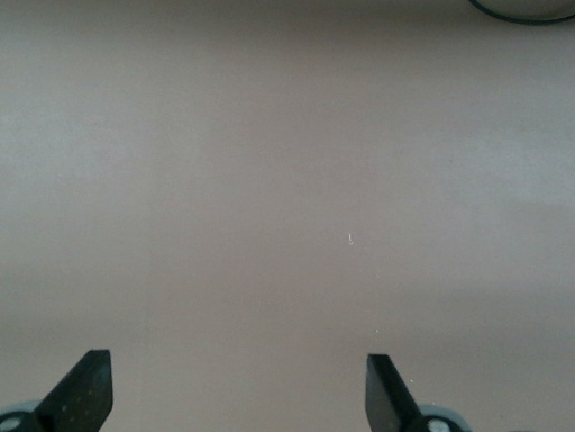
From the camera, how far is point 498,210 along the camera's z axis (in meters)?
0.578

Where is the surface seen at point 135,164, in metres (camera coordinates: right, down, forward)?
(-0.197, -0.066, 0.554)

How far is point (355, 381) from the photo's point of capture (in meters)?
0.574

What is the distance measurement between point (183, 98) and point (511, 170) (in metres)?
0.439

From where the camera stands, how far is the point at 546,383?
23.13 inches

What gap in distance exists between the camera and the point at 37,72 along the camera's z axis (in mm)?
544

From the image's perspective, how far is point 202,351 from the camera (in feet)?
1.850

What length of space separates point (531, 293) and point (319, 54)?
1.375 ft

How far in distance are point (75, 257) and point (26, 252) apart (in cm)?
6.5

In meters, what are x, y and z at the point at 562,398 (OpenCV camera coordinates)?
(0.362, 0.241, 0.589)

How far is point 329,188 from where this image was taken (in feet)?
1.859

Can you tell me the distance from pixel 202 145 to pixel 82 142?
6.15 inches

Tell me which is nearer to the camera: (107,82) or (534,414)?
(107,82)

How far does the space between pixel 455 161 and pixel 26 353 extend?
61.2 cm

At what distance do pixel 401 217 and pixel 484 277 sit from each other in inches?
5.32

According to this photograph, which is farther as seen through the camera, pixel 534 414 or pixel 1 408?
pixel 534 414

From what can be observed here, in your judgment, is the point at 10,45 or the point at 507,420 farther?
the point at 507,420

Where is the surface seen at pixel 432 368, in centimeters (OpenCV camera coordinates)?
(19.0, 19.9, 57.9)

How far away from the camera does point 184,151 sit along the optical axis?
0.556 m

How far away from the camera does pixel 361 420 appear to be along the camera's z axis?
1.890 feet

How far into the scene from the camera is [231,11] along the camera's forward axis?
555mm
